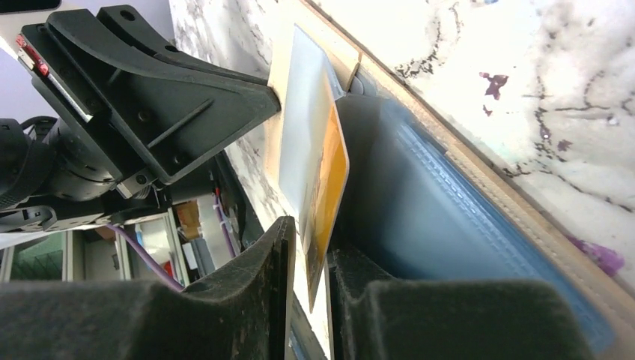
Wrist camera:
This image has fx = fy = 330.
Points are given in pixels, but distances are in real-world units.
line length pixel column 466, row 262 to pixel column 212, row 88:
5.5 in
distant one of pixel column 51, row 328, pixel column 321, row 24:
pixel column 321, row 24
pixel column 212, row 88 depth from viewpoint:
6.5 in
pixel column 19, row 97 observed depth:
20.0 in
farther of pixel column 278, row 220 and pixel column 534, row 185:
pixel column 278, row 220
pixel column 466, row 262 depth estimate:
3.2 in
